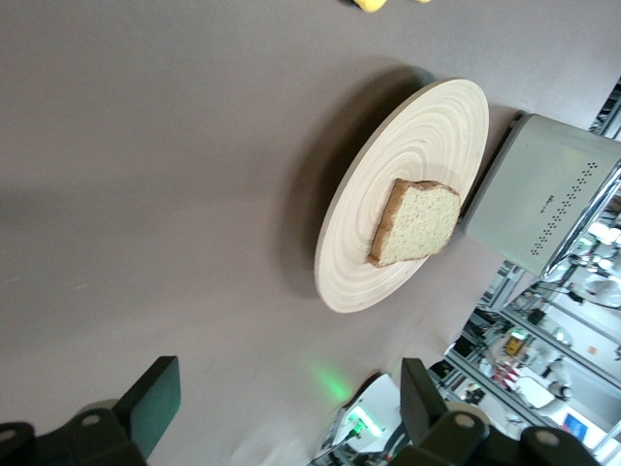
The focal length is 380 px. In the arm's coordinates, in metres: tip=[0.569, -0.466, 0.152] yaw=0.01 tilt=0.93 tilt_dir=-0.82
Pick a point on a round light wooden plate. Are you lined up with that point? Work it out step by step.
Round light wooden plate: at (432, 138)
Spot straight below the gripper: (138, 216)
Offset right in the picture ≈ 0.329 m
Offset up in the picture ≈ -0.051 m, ignoring height (the point only appears above the landing spot because of the viewpoint)
Picture right, in the arm's axes = (cos(yaw), sin(yaw)) = (cos(0.01), sin(0.01)) = (1.000, 0.010)
Picture up, in the arm's axes = (-sin(yaw), cos(yaw)) = (-0.010, 1.000)
Move = offset right × picture right + offset up × picture up = 0.329 × (1.000, 0.010) + (-0.051) × (-0.010, 1.000) = (0.330, -0.048) m
Target = tip + move = (0.569, -0.466) + (0.330, -0.048) = (0.899, -0.514) m
Length of the move = √(0.330² + (-0.048)²) = 0.333 m
Lined up (within 0.02 m)? 0.333 ≥ 0.02, so no
